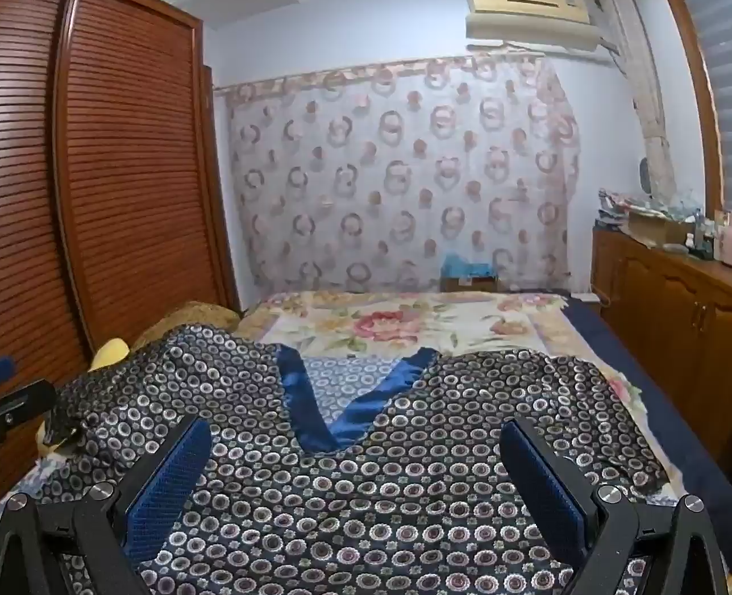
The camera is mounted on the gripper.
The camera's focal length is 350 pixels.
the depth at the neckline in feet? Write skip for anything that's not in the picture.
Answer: About 1.2 feet
